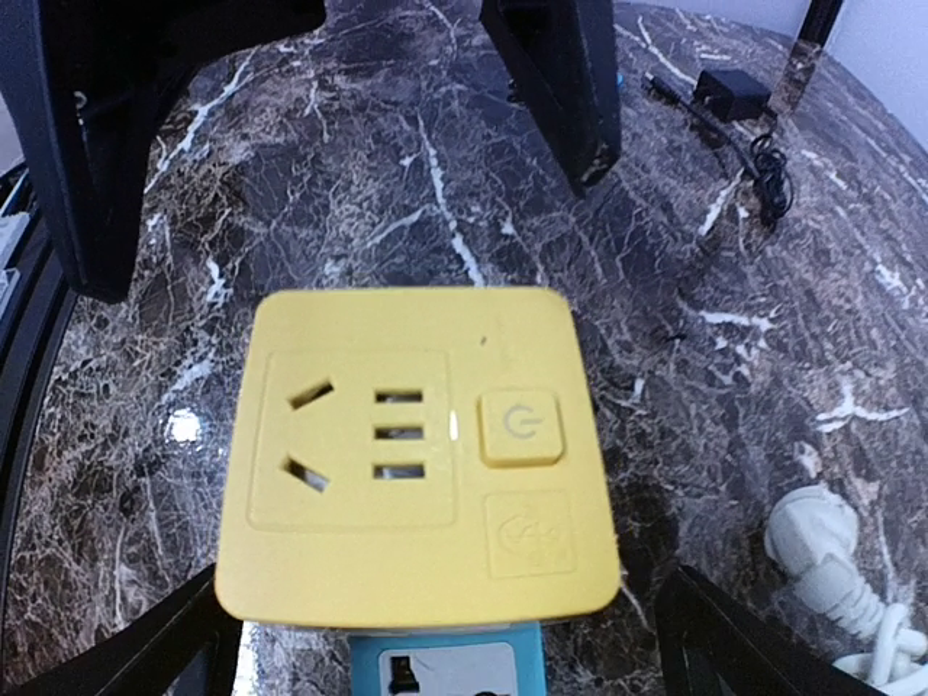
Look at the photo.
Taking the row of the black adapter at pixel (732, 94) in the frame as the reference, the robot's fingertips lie below it.
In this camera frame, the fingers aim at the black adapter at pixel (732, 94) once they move up.
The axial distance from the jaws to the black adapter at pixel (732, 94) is 0.259 m.
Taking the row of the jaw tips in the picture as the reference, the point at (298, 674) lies below it.
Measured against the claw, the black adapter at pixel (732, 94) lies right.
